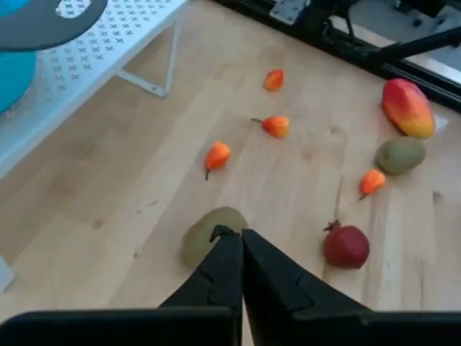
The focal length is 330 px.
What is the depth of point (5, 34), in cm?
13.7
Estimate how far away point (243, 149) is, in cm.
43.9
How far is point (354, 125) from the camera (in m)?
0.527
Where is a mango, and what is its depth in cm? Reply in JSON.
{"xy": [404, 101], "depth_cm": 52.9}
